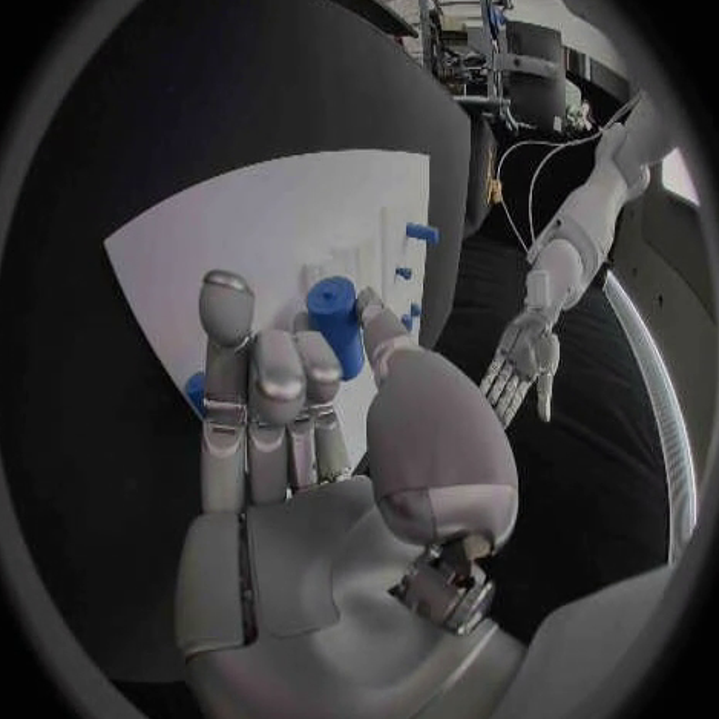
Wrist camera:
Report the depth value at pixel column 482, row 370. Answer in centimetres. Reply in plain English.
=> The camera sees pixel column 482, row 370 at a depth of 106.3 cm.
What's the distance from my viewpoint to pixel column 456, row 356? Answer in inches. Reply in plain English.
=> The distance between the lens and pixel column 456, row 356 is 45.1 in.
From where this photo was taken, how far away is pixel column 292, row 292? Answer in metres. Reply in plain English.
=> Pixel column 292, row 292 sits 0.147 m from the camera.
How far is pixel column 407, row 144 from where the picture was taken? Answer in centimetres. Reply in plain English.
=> The camera is separated from pixel column 407, row 144 by 20.7 cm.
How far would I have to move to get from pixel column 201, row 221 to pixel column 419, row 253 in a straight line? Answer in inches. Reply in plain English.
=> Pixel column 419, row 253 lies at a distance from pixel column 201, row 221 of about 12.2 in.
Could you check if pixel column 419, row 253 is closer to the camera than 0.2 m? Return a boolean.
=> false
